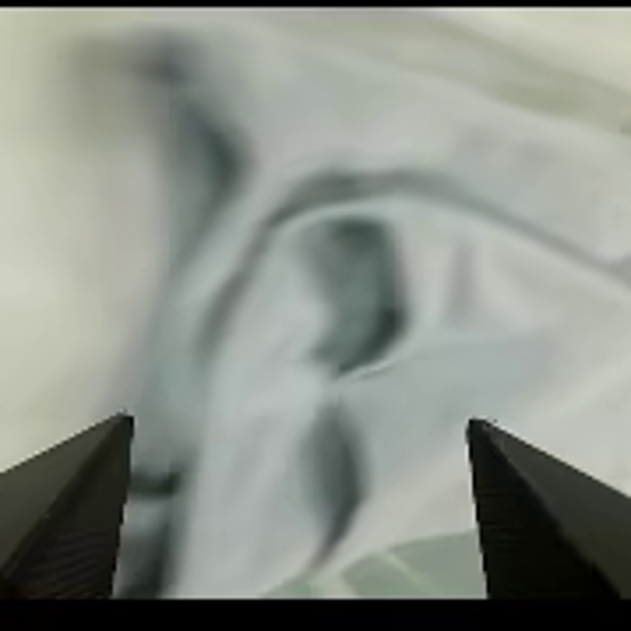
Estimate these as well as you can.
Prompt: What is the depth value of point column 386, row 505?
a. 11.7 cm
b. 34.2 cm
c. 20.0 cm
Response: b

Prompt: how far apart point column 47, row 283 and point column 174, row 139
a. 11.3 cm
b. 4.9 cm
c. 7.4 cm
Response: b

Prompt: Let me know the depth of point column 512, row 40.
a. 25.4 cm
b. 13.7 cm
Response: a

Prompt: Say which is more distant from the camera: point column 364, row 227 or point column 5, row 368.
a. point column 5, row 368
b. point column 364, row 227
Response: b

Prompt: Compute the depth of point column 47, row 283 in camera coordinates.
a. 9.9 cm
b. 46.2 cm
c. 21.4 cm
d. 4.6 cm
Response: c

